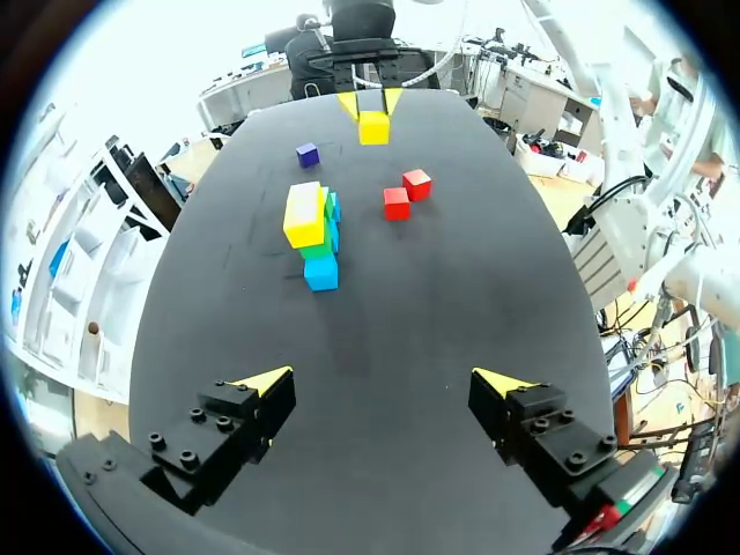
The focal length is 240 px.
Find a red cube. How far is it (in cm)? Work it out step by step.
Location: (397, 197)
Endpoints: (397, 187), (397, 220)
Apparent span = 220 - 187 = 33 px
True span ≈ 4.2 cm
Depth = focal length × true span / apparent span = 240 × 4.2 / 33 = 30.5 cm
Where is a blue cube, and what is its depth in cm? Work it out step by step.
Location: (319, 271)
Endpoints: (319, 258), (324, 291)
Apparent span = √((324 - 319)² + (291 - 258)²) = 33 px
True span ≈ 3.6 cm
Depth = focal length × true span / apparent span = 240 × 3.6 / 33 = 26.2 cm
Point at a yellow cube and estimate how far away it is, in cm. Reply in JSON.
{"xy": [304, 228], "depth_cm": 19.7}
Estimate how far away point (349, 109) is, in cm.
21.5
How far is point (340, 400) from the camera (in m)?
0.208
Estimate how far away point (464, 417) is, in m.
0.194
